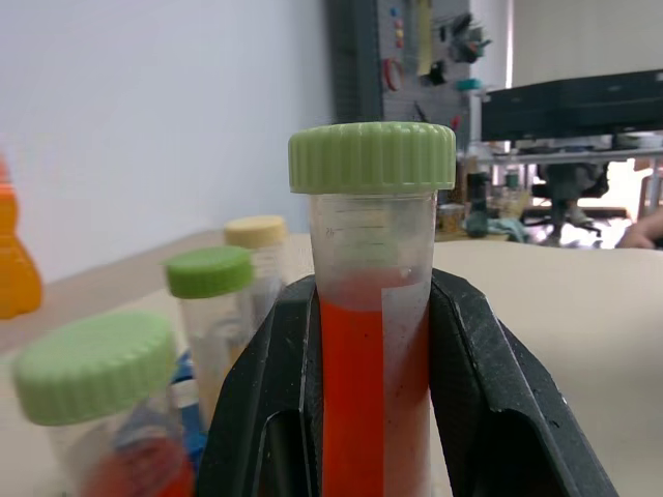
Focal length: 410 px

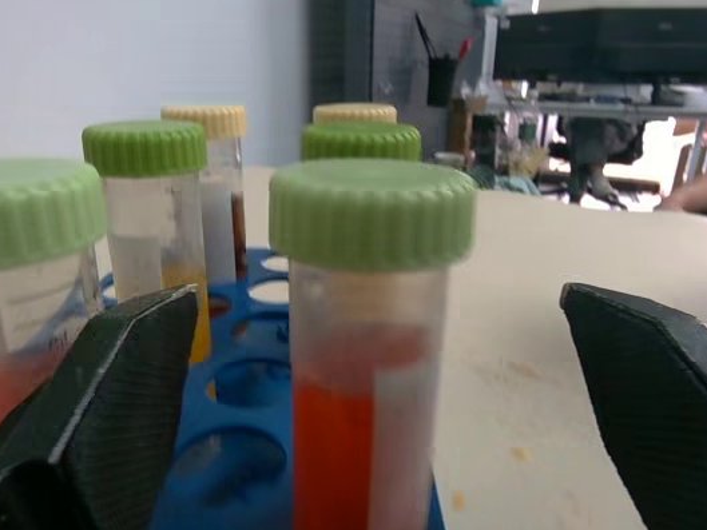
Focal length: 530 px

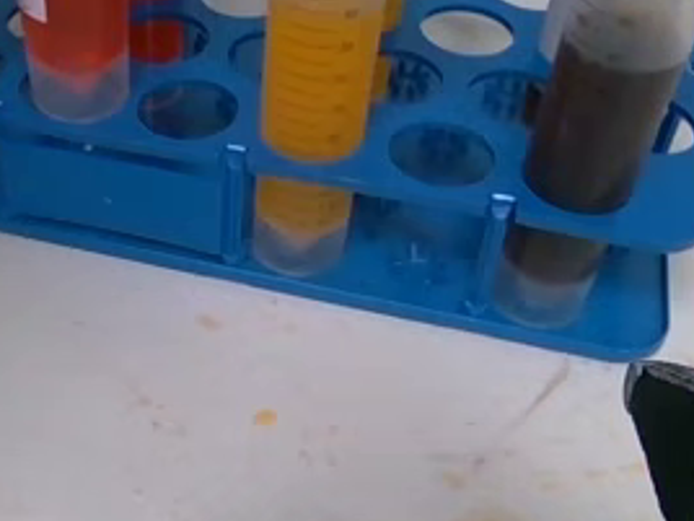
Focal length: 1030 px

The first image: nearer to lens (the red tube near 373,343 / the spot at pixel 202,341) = red tube near 373,343
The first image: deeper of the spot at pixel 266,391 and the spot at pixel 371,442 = spot at pixel 371,442
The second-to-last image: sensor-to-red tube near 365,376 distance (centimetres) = 9.2
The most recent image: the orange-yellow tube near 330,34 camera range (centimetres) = 24.7
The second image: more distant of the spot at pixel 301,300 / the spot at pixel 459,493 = spot at pixel 459,493
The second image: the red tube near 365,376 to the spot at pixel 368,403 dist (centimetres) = 0.5
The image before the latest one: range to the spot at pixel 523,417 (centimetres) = 22.0
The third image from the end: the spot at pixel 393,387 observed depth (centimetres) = 8.0
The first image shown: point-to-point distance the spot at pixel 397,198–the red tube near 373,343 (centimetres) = 2.7
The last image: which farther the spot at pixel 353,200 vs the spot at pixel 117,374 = spot at pixel 353,200
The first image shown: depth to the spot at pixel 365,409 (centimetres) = 8.1
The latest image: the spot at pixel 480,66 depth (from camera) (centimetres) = 31.1
